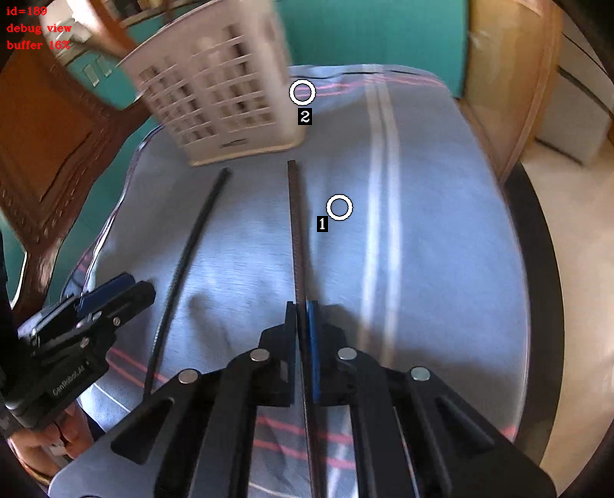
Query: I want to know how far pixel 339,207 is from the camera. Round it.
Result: ~16 cm
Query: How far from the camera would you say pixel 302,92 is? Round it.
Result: ~25 cm
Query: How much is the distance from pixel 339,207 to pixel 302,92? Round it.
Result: ~19 cm
